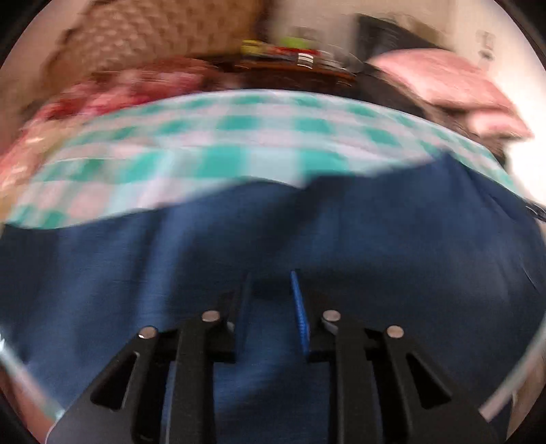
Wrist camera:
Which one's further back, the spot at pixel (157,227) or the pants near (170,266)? spot at pixel (157,227)
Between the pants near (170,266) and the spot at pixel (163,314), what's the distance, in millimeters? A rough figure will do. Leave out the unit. 37
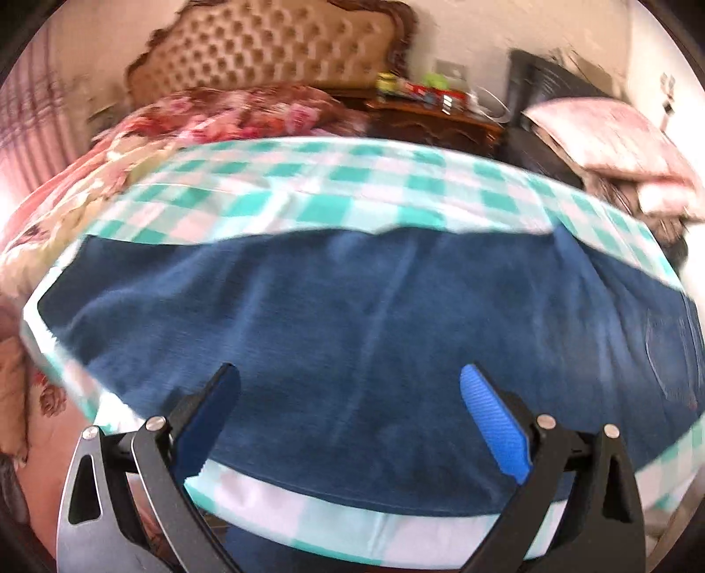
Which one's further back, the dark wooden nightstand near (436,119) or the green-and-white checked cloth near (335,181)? dark wooden nightstand
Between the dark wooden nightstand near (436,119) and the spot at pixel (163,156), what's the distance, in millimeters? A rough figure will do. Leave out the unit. 966
